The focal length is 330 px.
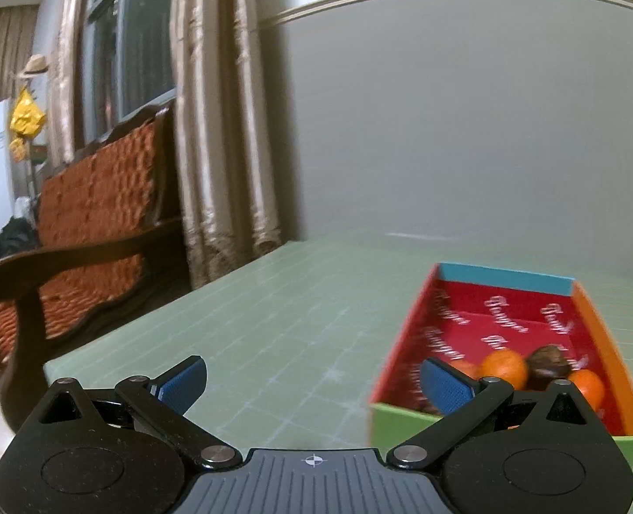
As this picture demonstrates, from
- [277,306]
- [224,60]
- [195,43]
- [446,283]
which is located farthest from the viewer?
[224,60]

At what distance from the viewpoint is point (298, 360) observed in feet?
0.94

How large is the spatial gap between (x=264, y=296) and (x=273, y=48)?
591mm

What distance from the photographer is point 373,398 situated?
0.15m

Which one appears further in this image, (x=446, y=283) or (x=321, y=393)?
(x=446, y=283)

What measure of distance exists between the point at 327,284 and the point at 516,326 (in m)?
0.26

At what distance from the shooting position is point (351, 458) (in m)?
0.06

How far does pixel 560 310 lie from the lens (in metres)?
0.28

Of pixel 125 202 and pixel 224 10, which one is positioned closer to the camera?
pixel 224 10

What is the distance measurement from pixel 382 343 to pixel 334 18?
649 millimetres

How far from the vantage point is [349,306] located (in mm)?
385

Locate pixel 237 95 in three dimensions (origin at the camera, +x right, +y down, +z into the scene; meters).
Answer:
(-0.172, -0.357, 0.646)

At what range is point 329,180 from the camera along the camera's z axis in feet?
2.24

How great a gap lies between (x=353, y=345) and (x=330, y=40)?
614mm

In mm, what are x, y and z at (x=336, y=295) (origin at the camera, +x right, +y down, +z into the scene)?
(26, 49, 414)

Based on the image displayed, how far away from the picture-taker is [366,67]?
570 millimetres

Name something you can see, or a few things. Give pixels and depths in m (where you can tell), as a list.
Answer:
- dark brown fruit (549, 363): 0.198 m
- green tiled table (271, 319): 0.363 m
- cardboard box (595, 319)
- wooden bench (82, 240)

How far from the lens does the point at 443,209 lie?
1.880 feet
